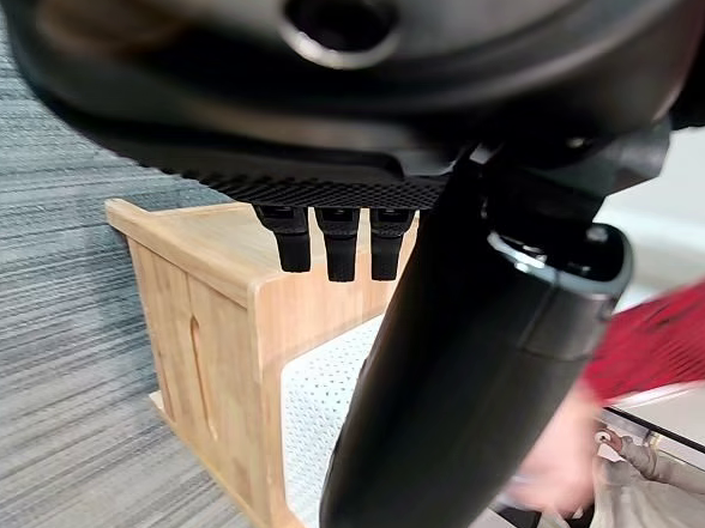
Q: Estimate how far the spot at (13, 393) lies from the spot at (469, 502) in the physical scene.
A: 79.1 cm
Q: The spot at (572, 138) is how far from the camera?
A: 5.5 cm
Q: which is nearer, the spot at (68, 62) or the spot at (13, 393)
A: the spot at (68, 62)
Q: Compute the norm of the vector from the spot at (30, 359) to the spot at (530, 262).
A: 79.3 cm
Q: how far away is the spot at (469, 502) from the camera in this shot
A: 7.8 cm
Q: Need to know the nearer one: the spot at (30, 359) or the spot at (308, 303).
A: the spot at (308, 303)
